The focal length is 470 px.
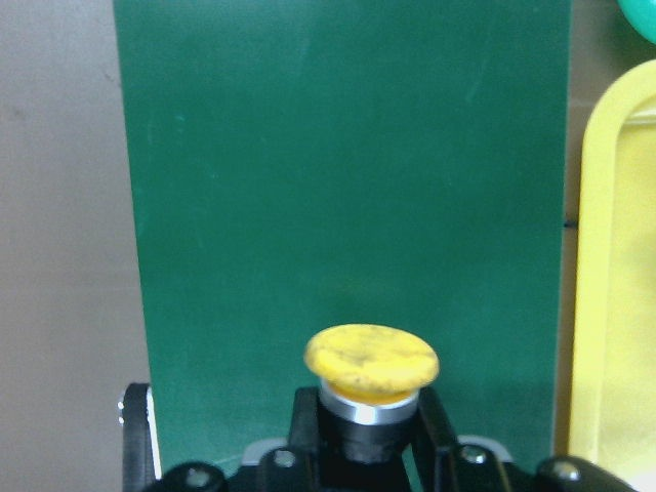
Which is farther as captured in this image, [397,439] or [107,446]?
[107,446]

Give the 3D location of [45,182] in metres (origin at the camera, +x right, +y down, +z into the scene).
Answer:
(-0.141, -0.029, 0.231)

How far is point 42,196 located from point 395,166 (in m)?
0.179

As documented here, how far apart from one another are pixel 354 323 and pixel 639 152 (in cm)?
17.0

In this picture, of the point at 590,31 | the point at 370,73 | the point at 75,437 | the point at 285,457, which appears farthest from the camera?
the point at 75,437

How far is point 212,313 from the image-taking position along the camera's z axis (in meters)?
0.170

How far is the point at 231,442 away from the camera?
0.179m

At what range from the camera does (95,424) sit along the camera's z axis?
0.253 m

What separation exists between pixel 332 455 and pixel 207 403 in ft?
0.212

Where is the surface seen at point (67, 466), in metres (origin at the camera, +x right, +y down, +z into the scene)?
(-0.146, 0.122, 0.257)

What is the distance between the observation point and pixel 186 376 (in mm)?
174

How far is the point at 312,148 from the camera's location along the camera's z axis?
162 millimetres

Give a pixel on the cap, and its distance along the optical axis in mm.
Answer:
[371, 360], 135 mm

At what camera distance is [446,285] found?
170 millimetres

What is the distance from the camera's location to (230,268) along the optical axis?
16.8 cm

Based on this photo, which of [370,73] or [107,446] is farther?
[107,446]

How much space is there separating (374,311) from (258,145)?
7.1 centimetres

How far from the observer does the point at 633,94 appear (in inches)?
7.82
